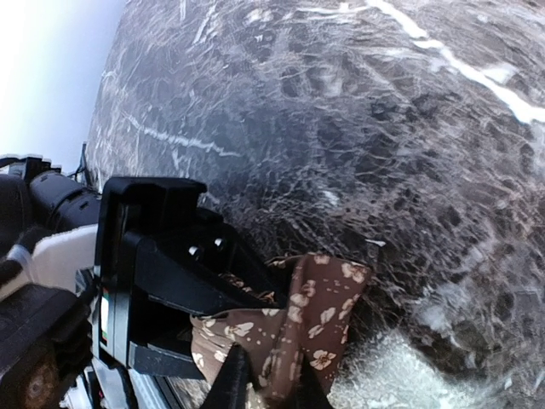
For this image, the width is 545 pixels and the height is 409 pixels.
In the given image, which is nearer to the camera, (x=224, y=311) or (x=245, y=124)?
(x=224, y=311)

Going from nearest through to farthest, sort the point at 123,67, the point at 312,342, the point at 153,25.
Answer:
the point at 312,342 → the point at 153,25 → the point at 123,67

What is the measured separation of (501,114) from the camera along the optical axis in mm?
76

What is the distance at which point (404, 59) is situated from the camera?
0.337 feet

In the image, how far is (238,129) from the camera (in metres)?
0.179

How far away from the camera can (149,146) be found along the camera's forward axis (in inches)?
11.21

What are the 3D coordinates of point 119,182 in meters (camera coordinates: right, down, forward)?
(-0.058, -0.009, 0.107)

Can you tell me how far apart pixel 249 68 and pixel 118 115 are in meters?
0.299

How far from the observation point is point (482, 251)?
83 mm

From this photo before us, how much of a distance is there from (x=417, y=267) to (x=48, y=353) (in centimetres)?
13.0

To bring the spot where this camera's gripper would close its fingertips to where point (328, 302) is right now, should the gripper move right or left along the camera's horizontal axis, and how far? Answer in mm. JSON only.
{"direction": "right", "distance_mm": 22}

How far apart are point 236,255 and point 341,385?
8.5cm

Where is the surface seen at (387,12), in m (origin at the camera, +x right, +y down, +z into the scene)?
(0.056, -0.088, 0.105)

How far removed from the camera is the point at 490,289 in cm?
7.9

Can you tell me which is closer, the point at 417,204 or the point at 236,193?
the point at 417,204

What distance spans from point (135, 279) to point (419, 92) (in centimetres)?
13.4

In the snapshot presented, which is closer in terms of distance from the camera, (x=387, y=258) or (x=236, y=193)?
(x=387, y=258)

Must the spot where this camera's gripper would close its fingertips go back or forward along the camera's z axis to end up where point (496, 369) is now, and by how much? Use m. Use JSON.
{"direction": "back", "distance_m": 0.021}

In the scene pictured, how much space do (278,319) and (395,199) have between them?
0.065 meters

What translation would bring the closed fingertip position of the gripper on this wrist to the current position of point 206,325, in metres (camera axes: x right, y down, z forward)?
(-0.020, -0.011, 0.000)

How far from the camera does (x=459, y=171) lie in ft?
0.293

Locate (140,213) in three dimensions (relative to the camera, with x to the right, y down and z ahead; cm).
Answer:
(-5.3, 0.4, 11.7)

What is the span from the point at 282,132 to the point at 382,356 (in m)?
0.121

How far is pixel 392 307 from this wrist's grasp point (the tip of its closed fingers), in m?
0.055

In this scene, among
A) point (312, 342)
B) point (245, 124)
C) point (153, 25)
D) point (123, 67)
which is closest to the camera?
point (312, 342)

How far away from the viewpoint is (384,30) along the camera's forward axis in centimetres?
10.8

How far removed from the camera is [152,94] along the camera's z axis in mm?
286
